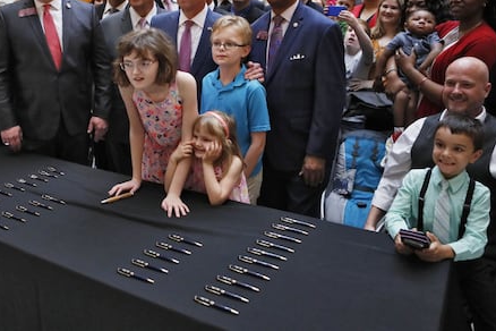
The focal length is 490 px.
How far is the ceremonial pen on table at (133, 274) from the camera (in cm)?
143.0
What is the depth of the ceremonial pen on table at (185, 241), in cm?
163.7
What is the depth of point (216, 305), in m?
1.280
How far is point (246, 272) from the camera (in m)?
1.439
